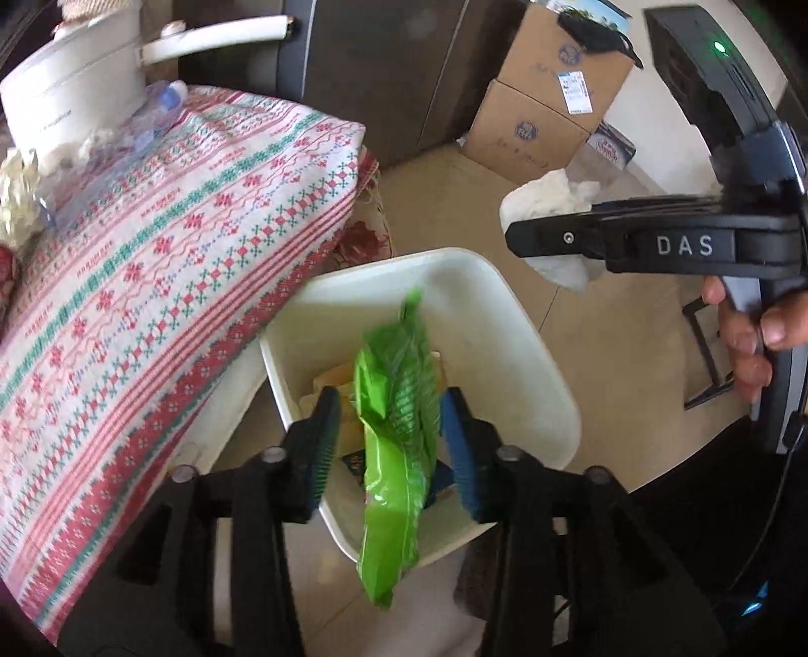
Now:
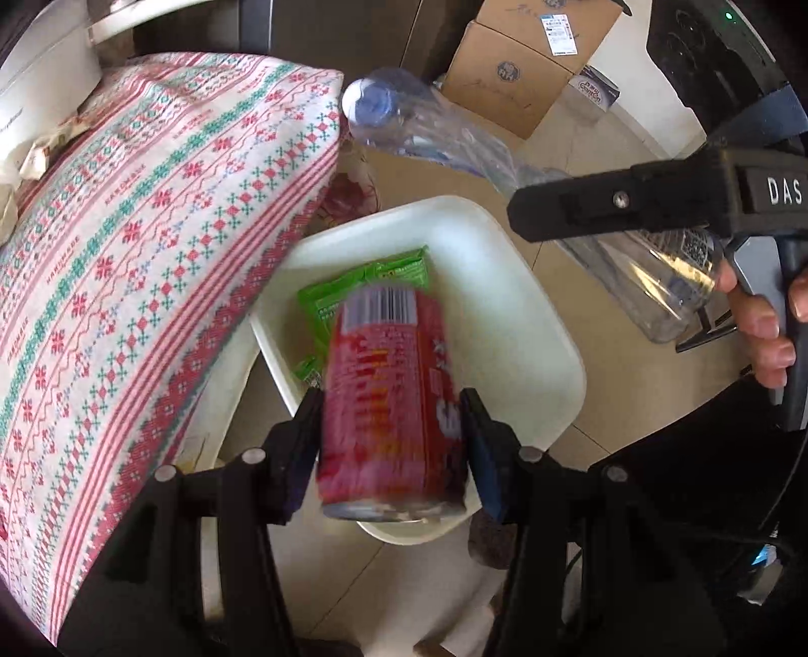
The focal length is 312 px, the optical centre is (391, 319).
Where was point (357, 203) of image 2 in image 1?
[372, 252]
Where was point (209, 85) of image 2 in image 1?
[245, 124]
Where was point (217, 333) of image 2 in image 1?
[228, 347]
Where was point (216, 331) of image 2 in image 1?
[227, 344]
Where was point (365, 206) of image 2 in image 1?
[379, 255]
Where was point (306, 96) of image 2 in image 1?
[330, 145]
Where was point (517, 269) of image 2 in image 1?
[517, 320]
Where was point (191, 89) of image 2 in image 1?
[228, 126]
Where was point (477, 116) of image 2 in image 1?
[497, 176]
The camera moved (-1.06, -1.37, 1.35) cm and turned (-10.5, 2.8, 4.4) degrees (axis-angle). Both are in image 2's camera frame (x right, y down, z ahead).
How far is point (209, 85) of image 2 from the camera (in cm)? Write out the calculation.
In image 1: (245, 124)
Lens distortion: too large to triangulate
Depth by eye ≈ 18.7 cm
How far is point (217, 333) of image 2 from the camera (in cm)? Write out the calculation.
In image 1: (228, 347)
Lens distortion: too large to triangulate
Depth by eye ≈ 14.8 cm
